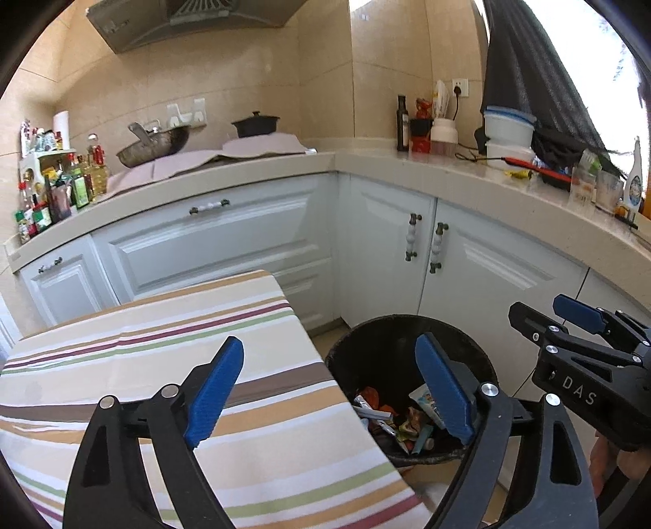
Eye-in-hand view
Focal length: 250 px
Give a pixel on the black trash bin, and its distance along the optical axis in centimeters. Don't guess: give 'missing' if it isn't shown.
(383,334), 43.9 cm
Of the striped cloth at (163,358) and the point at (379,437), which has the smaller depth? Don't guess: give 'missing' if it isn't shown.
striped cloth at (163,358)
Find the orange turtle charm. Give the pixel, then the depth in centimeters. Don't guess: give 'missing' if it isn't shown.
missing
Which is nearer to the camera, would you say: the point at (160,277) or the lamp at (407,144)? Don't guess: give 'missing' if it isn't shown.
missing
